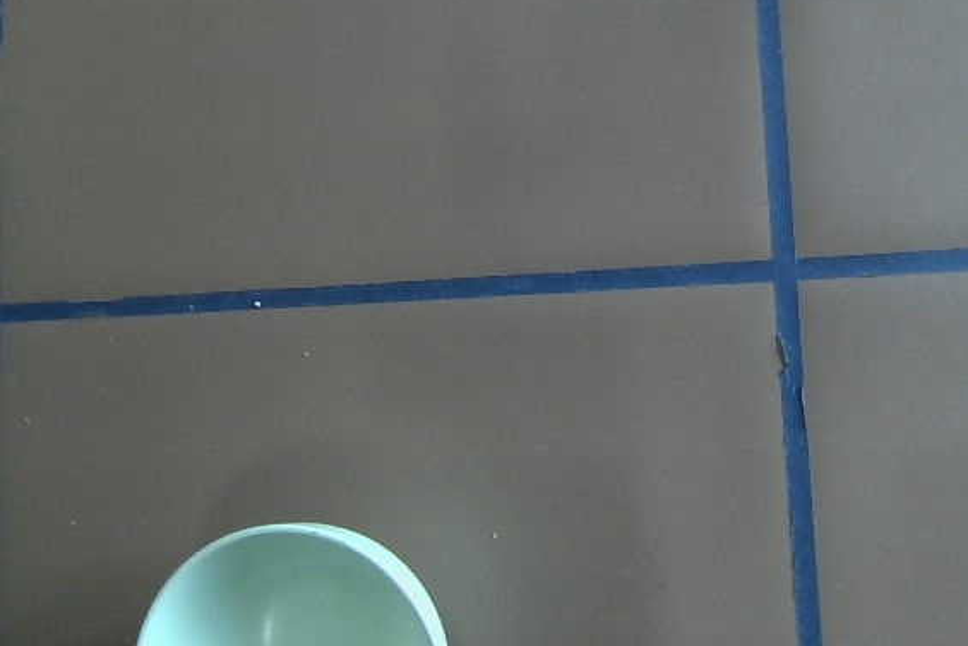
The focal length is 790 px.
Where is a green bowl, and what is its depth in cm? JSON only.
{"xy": [280, 598], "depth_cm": 36.7}
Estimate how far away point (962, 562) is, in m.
0.339
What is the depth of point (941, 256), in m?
0.347
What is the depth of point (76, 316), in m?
0.402
